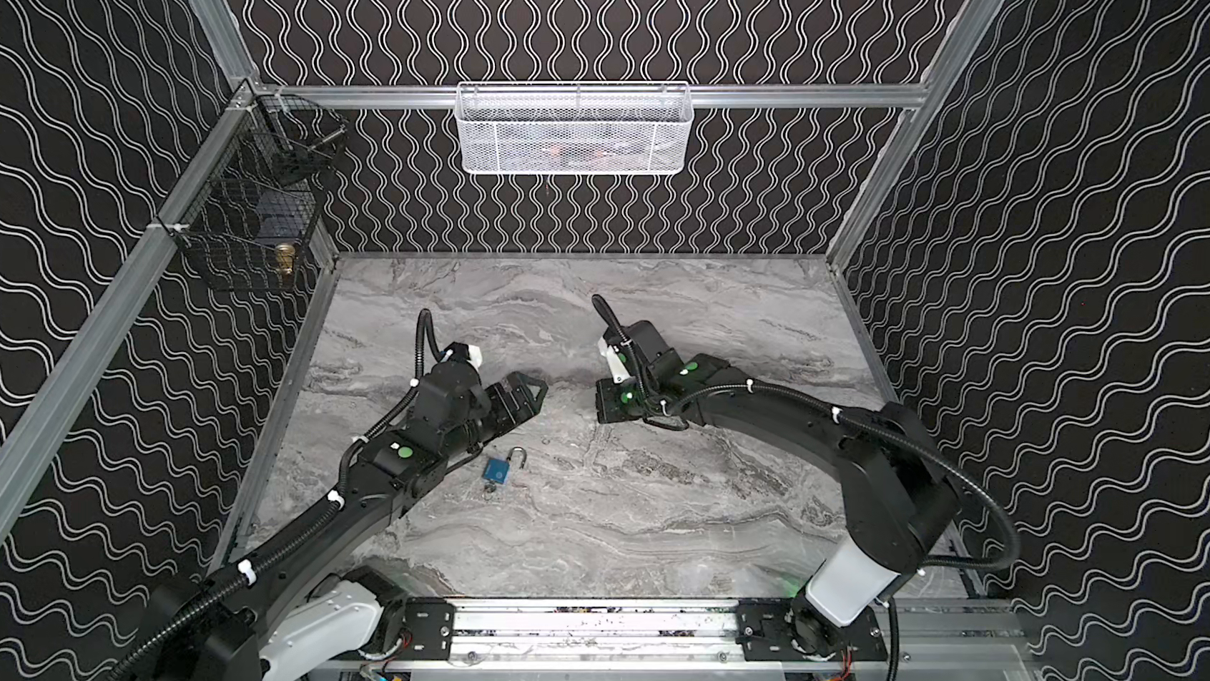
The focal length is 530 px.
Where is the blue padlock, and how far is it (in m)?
(496, 471), 0.902 m
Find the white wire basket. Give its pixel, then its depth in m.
(642, 133), 0.958 m
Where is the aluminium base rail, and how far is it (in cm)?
(443, 634), 75.2 cm
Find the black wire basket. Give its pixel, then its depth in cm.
(249, 223), 94.5 cm
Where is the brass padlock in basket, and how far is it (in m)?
(285, 252), 0.822 m
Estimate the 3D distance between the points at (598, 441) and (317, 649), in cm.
52.2
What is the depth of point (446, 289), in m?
1.162
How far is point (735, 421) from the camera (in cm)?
58.9
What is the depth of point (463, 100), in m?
0.923
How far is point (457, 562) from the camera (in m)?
0.821
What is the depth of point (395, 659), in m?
0.733
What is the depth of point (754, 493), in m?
0.888
